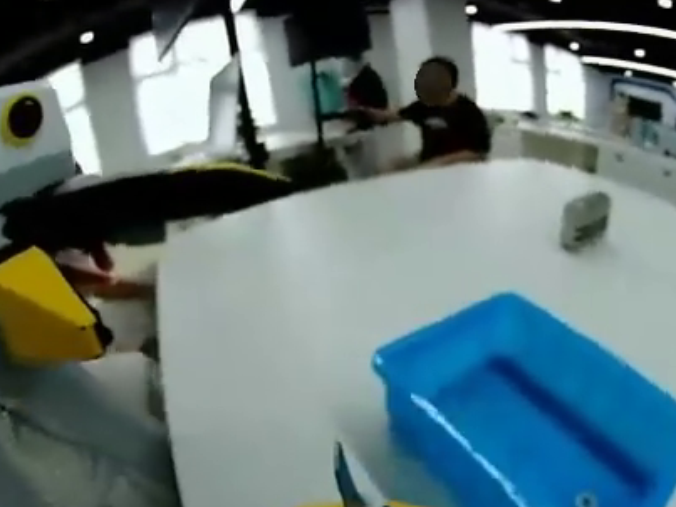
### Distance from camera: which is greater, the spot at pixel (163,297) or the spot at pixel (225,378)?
The spot at pixel (163,297) is deeper.

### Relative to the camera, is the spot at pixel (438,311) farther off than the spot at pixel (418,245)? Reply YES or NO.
NO

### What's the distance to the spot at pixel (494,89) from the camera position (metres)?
That's 4.465 meters.

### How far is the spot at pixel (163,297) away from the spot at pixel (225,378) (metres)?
They're about 0.213 meters apart.

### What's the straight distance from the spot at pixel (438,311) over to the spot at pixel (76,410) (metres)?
Somewhere around 0.305 meters.

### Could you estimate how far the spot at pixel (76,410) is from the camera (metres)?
Estimated at 0.165 meters.

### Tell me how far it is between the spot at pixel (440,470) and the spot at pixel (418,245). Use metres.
Roughly 0.330 meters in a straight line.

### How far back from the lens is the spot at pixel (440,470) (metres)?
Estimated at 0.157 meters.

